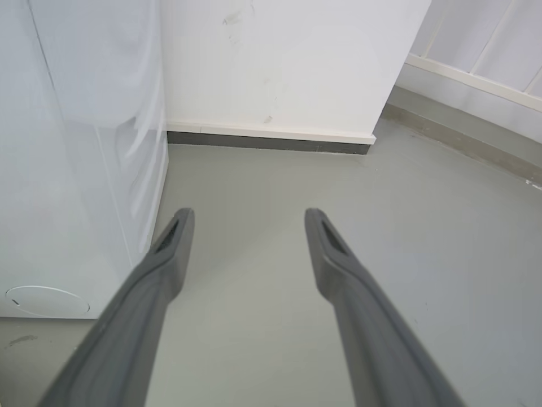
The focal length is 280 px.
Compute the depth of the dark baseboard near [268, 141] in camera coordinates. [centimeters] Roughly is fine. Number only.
93
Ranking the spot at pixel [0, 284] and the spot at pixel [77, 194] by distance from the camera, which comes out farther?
spot at pixel [0, 284]
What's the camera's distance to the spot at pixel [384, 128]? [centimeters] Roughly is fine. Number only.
122
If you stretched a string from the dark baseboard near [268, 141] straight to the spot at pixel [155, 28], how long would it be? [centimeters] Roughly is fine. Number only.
47
